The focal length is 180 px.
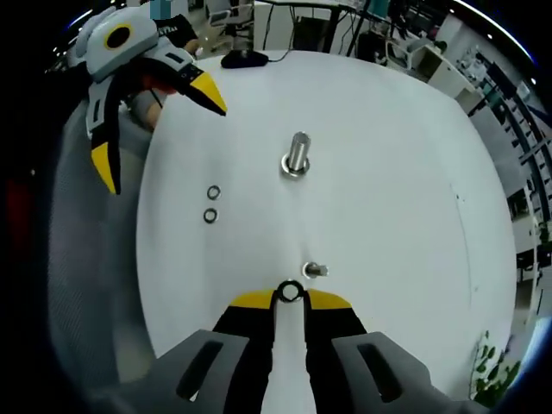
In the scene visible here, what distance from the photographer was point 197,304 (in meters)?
0.176

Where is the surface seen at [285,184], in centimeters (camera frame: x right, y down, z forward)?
(0.3, -3.4, 22.8)

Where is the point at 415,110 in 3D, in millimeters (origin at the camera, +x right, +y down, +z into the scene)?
(342, -259, 325)

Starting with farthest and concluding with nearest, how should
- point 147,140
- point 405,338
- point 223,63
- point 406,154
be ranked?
point 223,63 > point 406,154 > point 147,140 > point 405,338

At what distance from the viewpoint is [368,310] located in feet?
0.608

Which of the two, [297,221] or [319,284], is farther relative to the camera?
[297,221]

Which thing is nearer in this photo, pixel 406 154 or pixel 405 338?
pixel 405 338

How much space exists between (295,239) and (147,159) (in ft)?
0.860

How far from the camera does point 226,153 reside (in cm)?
23.7

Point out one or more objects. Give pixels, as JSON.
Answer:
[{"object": "held washer", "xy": [291, 292]}]

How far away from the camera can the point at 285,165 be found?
219 mm

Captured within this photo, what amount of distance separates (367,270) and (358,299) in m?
0.038

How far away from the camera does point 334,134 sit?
0.858 ft

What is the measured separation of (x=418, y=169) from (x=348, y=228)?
0.199m

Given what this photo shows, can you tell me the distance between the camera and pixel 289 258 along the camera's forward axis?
0.201 m

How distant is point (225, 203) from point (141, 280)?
0.522 feet

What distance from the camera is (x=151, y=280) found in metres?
0.177

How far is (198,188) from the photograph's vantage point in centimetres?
21.8
